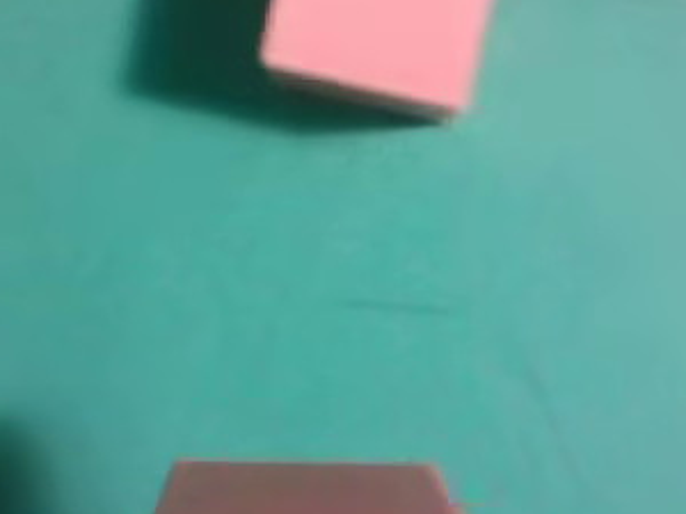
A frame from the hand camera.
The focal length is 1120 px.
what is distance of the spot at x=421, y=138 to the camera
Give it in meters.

approximately 0.199 m

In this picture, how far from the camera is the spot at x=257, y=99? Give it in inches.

approximately 7.8 in

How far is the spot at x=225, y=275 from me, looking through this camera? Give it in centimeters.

approximately 19.9 cm

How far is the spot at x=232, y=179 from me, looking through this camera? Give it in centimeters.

approximately 20.0 cm

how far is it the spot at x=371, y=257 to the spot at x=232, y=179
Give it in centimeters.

approximately 2.9 cm

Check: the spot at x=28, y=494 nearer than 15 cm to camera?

no

